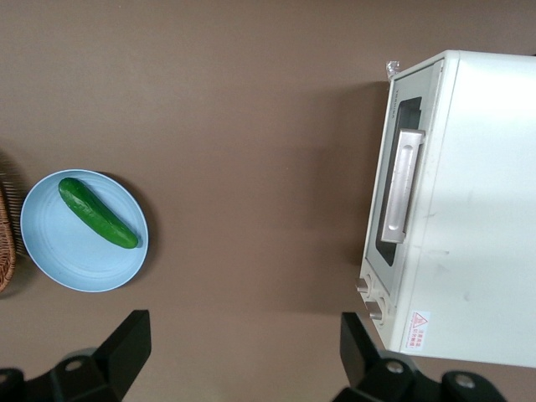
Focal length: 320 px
Input: To slide the handle toward the centre of the photo, which side of it should you push on, right or left?
Output: Right
Input: Does the handle fall inside the right half of the frame?
Output: Yes
